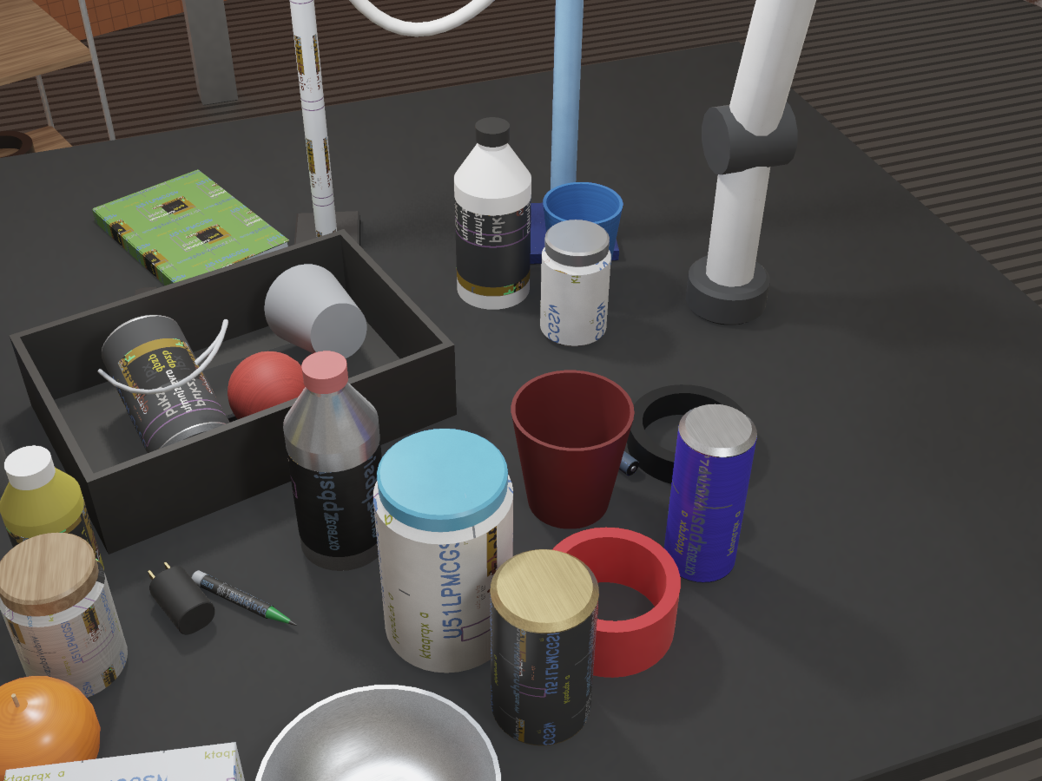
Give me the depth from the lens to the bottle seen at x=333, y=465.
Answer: Approx. 864 mm
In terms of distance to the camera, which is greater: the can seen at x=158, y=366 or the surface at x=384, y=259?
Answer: The surface at x=384, y=259
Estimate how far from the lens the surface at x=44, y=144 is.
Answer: Approx. 2163 mm
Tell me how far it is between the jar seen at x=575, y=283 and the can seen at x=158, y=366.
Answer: Approx. 352 mm
